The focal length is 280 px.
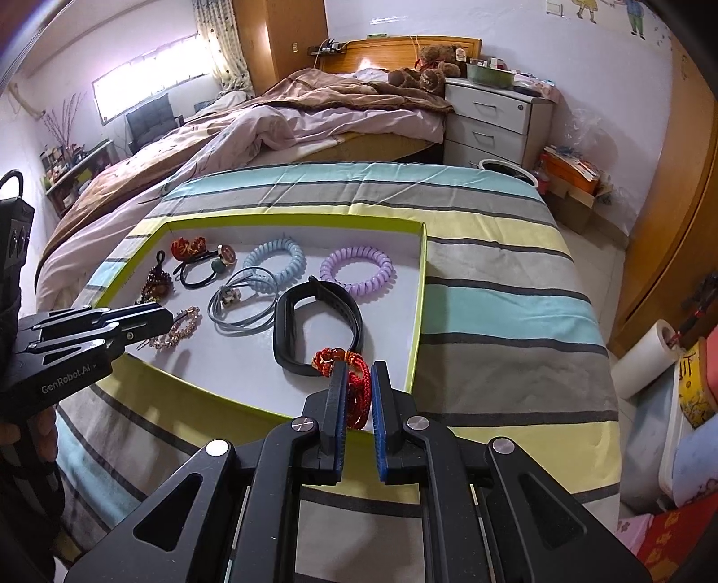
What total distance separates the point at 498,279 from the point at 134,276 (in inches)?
13.47

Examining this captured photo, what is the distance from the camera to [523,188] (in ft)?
0.937

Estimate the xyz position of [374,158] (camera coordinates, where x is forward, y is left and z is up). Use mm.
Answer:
(954, -67, 544)

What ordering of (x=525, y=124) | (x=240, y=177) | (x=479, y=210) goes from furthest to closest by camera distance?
(x=525, y=124), (x=240, y=177), (x=479, y=210)

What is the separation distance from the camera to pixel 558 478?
0.098 m

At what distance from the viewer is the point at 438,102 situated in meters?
0.925

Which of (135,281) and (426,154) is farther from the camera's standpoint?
(426,154)

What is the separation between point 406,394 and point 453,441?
31 millimetres

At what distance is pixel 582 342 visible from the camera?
14.6 cm

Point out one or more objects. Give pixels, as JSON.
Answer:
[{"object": "red braided bracelet", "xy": [357, 388]}]

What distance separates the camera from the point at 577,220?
3.151ft

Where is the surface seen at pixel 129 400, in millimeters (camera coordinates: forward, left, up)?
(149, 177, -77)

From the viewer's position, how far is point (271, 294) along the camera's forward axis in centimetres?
20.1

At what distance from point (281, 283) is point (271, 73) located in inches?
96.72

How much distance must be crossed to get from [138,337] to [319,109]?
3.268 ft

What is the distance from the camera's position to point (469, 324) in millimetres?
171

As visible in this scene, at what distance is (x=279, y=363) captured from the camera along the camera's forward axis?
0.153 m

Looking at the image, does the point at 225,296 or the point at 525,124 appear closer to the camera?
the point at 225,296
